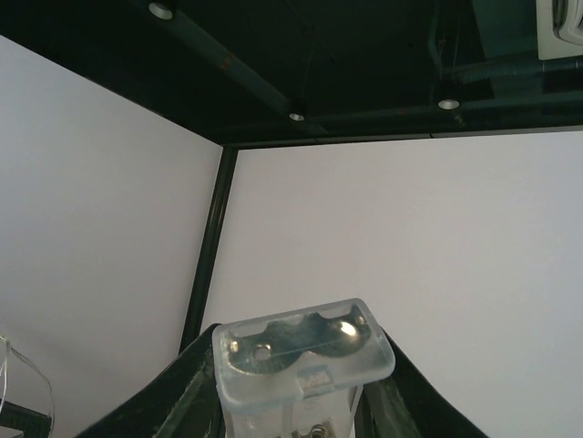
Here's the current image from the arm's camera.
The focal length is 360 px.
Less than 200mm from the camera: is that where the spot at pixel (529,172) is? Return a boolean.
false
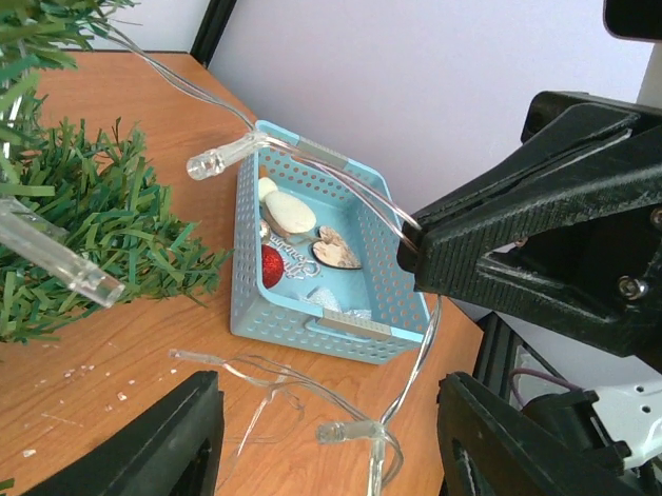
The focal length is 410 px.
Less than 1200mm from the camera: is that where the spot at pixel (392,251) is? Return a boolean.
true
